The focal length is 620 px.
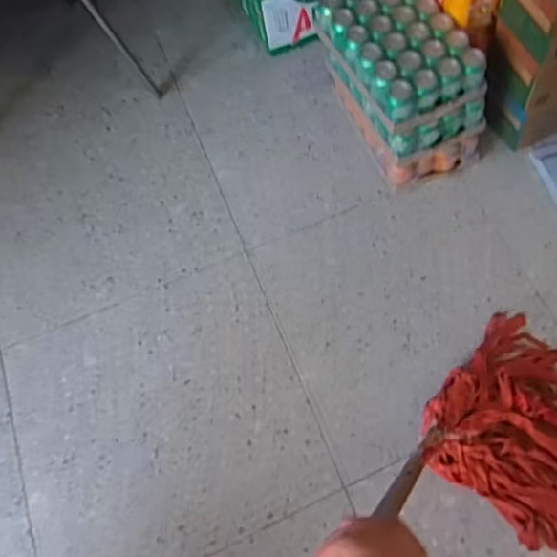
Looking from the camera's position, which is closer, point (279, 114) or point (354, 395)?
point (354, 395)

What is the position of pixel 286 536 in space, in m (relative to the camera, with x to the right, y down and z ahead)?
(0.024, 0.532, 1.377)

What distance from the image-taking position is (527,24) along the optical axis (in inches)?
53.74

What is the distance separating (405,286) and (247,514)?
0.632 meters

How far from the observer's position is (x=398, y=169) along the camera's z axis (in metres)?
1.596

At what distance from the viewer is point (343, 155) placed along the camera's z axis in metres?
1.751

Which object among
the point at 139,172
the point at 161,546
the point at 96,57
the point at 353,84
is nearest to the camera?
the point at 161,546

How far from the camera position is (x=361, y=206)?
1.671 m

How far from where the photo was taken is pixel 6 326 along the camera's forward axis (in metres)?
1.675

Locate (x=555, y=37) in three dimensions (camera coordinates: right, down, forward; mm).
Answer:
(654, -568, 1341)

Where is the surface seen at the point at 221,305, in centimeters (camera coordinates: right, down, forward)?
(-13.7, 6.1, 160.2)

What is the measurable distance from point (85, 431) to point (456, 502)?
84.1 cm

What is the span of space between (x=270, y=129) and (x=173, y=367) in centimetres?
74.2

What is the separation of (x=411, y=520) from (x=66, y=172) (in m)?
1.303

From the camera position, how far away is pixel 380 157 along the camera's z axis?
163.0cm

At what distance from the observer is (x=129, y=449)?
1497 mm

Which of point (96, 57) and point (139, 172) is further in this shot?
point (96, 57)

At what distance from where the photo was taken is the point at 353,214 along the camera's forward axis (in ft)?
5.471

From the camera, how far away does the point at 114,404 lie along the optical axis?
1547 millimetres

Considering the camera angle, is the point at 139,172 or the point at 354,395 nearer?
the point at 354,395

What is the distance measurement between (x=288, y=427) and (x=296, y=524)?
0.647 feet

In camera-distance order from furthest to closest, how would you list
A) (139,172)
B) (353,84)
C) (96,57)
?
1. (96,57)
2. (139,172)
3. (353,84)

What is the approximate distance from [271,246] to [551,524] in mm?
910
